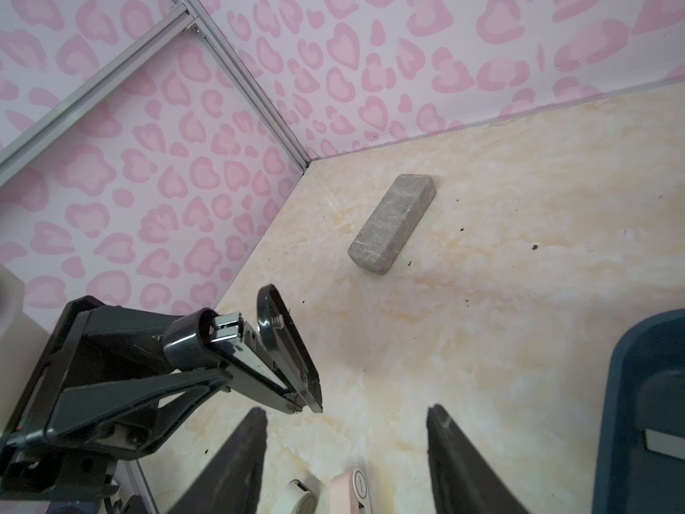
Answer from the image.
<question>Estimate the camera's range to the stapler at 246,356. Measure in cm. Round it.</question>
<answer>16 cm</answer>
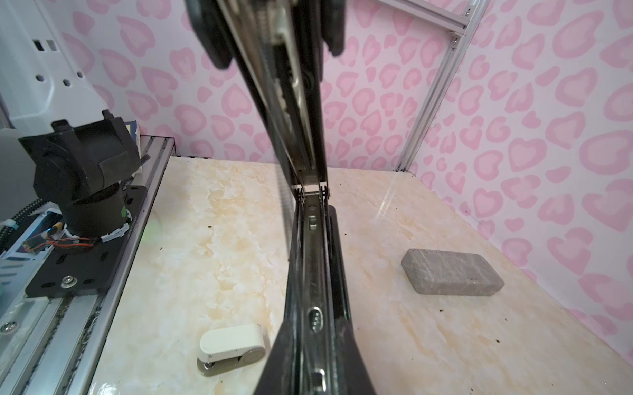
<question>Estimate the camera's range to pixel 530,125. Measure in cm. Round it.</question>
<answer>52 cm</answer>
